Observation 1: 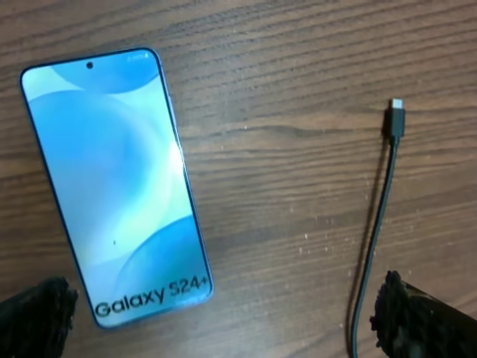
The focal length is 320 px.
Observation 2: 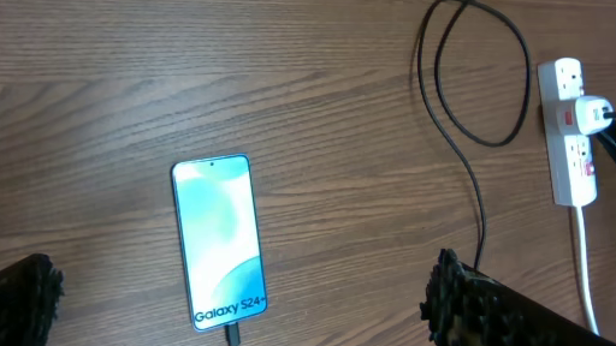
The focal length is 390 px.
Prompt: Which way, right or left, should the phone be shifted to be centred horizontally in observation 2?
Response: Right

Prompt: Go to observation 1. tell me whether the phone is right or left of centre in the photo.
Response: Left

